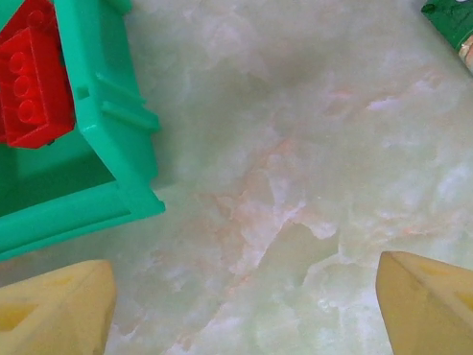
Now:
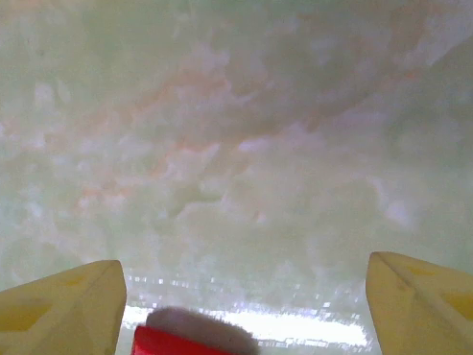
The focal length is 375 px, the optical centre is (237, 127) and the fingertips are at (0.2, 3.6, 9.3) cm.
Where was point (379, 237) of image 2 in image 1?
out of view
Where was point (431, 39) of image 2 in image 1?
[251, 246]
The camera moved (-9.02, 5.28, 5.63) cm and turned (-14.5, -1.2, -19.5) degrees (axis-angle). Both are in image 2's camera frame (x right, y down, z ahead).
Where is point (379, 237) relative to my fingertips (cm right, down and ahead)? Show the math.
In image 1: out of view, so can't triangulate
Depth by eye: about 17.3 cm
Right of the camera = (x - centre x) * depth / focal length = (379 - 237) * 17.3 / 375 = 6.6 cm
Down from the camera = (y - centre y) * depth / focal length = (237 - 127) * 17.3 / 375 = 5.1 cm
Offset = (right, down, depth) - fingertips = (6.6, 5.1, 17.3) - (0.2, 3.6, 9.3) = (6.4, 1.5, 8.0) cm
Would the fingertips close on that exact spot? no
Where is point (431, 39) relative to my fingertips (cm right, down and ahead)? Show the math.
In image 1: (251, 246)
Lens distortion: small
Without the rotation = (251, 246) rotated by (14.5, 1.2, 19.5) degrees = (235, 148)
Parallax in x = 235 - 431 = -196 px
Pixels from centre = 235 - 237 = -2 px
Depth = (focal length * move right - pixels from centre * move ahead) / parallax = (375 * (-9.02) - (-2) * 5.63) / (-196) = (-3382.5 - (-11.26)) / (-196) = -3371.24 / (-196) = 17.2 cm
Right of the camera = (x - centre x) * depth / focal length = (431 - 237) * 17.2 / 375 = 8.9 cm
Down from the camera = (y - centre y) * depth / focal length = (39 - 127) * 17.2 / 375 = -4.0 cm
Offset = (right, down, depth) - fingertips = (8.9, -4.0, 17.2) - (0.2, 3.6, 9.3) = (8.7, -7.6, 7.9) cm
Would the fingertips close on that exact spot? no
